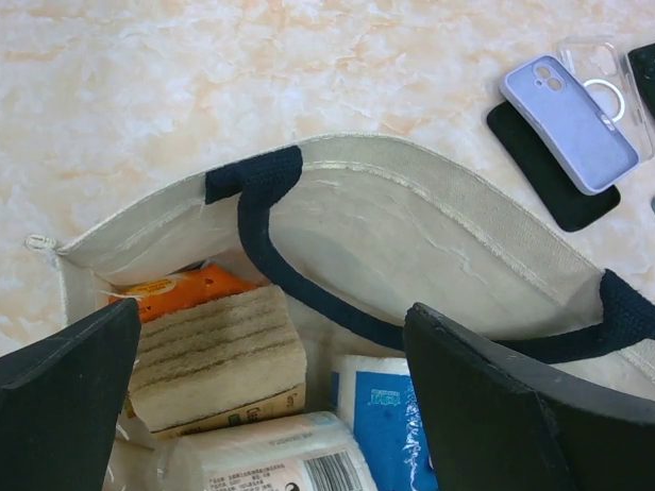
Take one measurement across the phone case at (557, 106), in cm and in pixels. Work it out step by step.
Physical size ≈ 15.2 cm
Opposite edges: (525, 65), (616, 181)
Size in pixels = √((616 - 525)² + (181 - 65)²) = 147 px
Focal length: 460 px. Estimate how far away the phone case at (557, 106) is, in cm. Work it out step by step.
Distance from the camera = focal length × physical size / size in pixels = 460 × 15.2 / 147 = 47.6 cm
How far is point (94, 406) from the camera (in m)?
0.113
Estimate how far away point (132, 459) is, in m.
0.301
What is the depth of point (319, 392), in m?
0.363
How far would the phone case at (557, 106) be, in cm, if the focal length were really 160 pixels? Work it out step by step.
Distance from the camera = focal length × physical size / size in pixels = 160 × 15.2 / 147 = 16.5 cm
